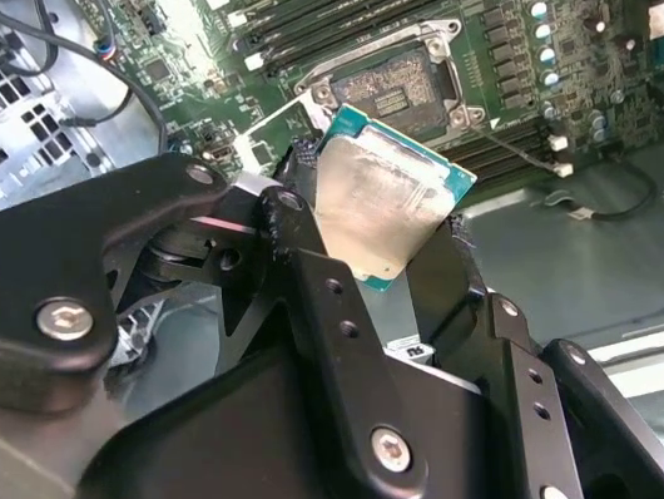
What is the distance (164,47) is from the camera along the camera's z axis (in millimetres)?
286

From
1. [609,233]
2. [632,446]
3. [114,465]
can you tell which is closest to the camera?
[114,465]

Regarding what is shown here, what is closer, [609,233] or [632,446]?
[632,446]

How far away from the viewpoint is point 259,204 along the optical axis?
0.372 feet

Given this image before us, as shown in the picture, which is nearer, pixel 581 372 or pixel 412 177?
pixel 581 372

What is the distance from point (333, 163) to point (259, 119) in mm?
188

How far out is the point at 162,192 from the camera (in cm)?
9.2

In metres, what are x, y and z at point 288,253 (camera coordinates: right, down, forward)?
(-0.008, 0.001, 0.092)

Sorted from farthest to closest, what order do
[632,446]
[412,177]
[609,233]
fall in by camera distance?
1. [609,233]
2. [412,177]
3. [632,446]

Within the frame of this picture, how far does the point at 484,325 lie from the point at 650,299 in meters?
0.17

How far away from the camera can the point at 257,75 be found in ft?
0.96

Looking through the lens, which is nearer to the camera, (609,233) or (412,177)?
(412,177)

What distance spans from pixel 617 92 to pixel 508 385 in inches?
10.81

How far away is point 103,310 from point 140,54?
26.8 cm

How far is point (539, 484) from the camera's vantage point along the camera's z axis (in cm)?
6.9

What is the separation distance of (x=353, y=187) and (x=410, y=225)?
0.070 ft

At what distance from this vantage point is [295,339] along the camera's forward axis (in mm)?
80

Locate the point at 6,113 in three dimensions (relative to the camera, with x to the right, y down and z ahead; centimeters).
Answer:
(-18.9, -7.9, 28.6)

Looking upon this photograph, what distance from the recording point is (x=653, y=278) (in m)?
0.24

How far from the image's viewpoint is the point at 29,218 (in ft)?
0.24

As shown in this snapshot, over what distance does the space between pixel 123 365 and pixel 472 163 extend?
268 mm

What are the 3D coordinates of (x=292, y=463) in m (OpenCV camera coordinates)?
(-0.005, 0.027, 0.063)

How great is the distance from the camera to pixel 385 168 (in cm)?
13.8
